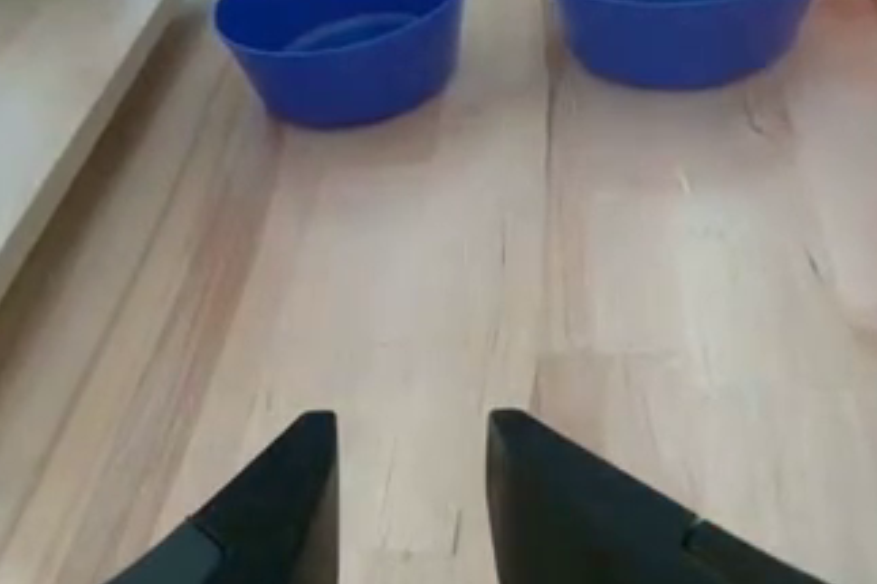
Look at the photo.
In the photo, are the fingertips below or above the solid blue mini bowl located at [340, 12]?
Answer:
Below.
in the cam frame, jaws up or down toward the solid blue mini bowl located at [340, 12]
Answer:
Up.
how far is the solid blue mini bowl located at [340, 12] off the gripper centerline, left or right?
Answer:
Left 1.0 cm.
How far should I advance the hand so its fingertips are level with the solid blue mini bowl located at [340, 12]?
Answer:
Approx. 38.6 cm.
